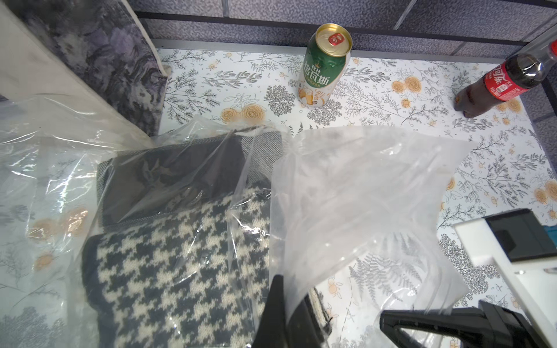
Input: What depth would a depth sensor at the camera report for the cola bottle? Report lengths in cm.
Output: 34.2 centimetres
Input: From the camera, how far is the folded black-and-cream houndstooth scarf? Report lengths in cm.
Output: 19.5 centimetres
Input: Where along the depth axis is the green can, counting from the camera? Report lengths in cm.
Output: 28.2 centimetres
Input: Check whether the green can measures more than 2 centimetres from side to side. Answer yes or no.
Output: Yes
